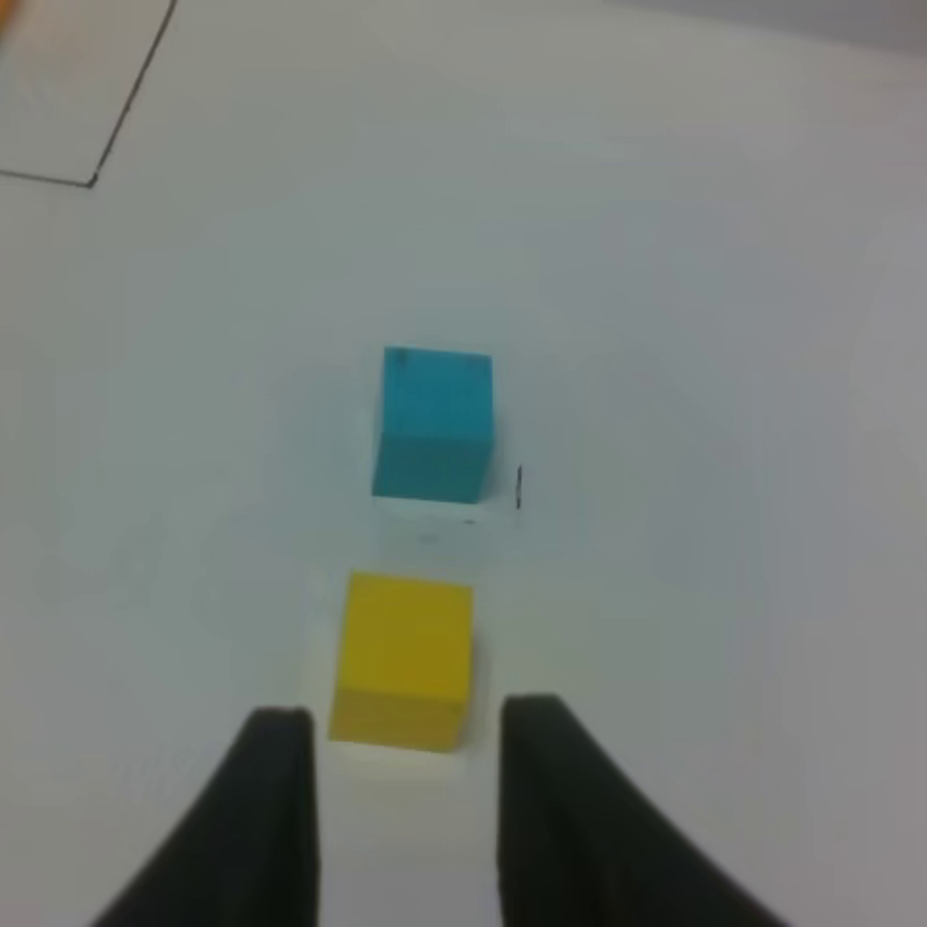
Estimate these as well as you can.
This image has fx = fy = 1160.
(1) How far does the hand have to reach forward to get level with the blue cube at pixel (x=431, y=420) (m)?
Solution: 0.29
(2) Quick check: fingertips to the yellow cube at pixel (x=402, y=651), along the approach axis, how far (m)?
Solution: 0.21
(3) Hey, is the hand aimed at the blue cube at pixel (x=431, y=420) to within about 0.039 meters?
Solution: no
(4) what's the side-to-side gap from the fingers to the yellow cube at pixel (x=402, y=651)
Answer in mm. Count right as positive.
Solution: +13
